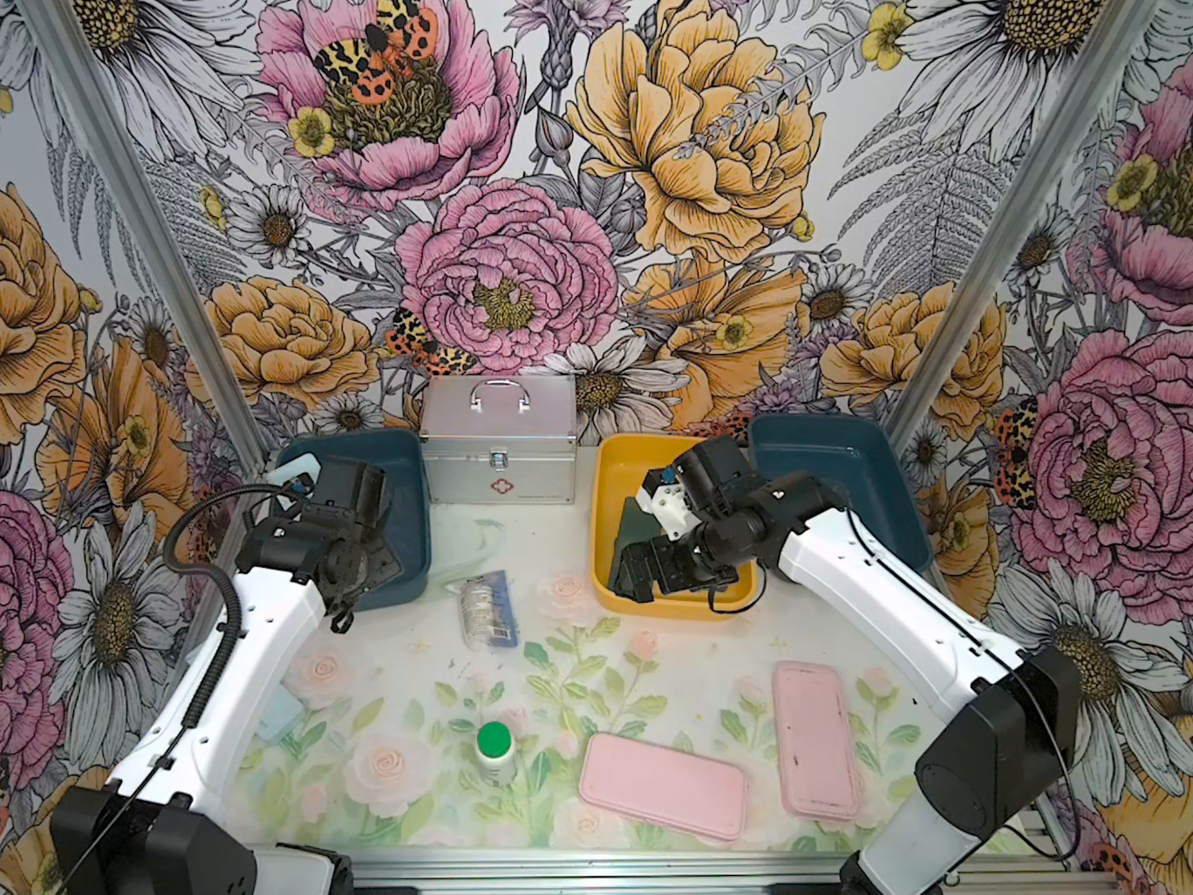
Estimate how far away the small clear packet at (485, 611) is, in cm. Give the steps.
Actual size ≈ 12.2 cm
Edge pixels: (474, 574), (496, 648)
Apparent size = √((496 − 474)² + (648 − 574)²) = 77 px
Focal length ≈ 660 px
Depth = focal length × actual size ÷ apparent size = 660 × 12.2 ÷ 77 = 104.6 cm
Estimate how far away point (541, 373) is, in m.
1.15
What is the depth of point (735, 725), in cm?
90.9
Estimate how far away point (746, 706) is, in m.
0.92
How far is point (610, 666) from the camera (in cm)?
96.7
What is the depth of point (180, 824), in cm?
39.6
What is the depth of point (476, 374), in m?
1.15
